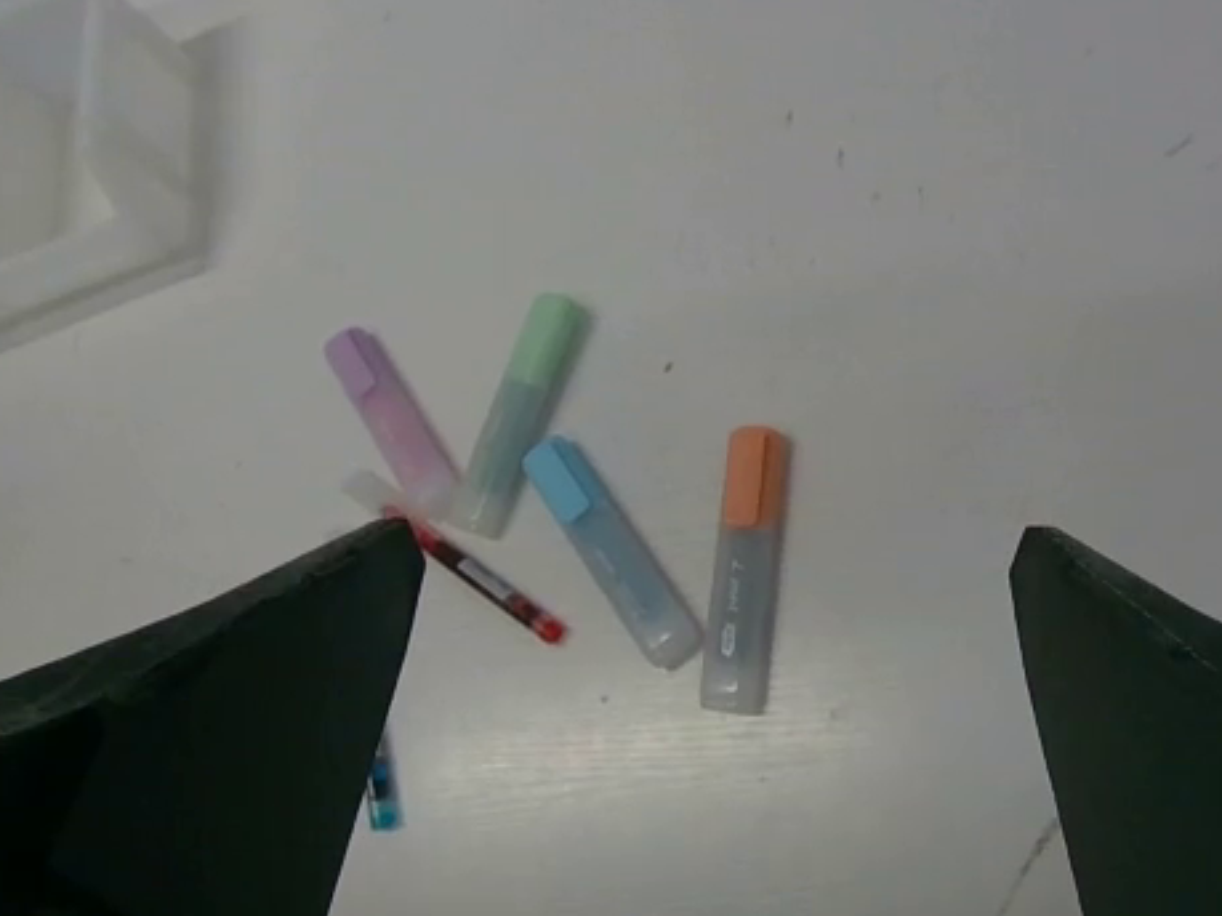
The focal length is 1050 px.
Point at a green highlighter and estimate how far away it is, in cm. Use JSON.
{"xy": [533, 376], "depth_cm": 48.6}
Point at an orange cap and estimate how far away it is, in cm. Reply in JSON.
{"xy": [754, 496], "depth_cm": 42.8}
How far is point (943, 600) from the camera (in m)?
0.406
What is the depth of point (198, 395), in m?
0.558
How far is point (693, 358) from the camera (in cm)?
47.6
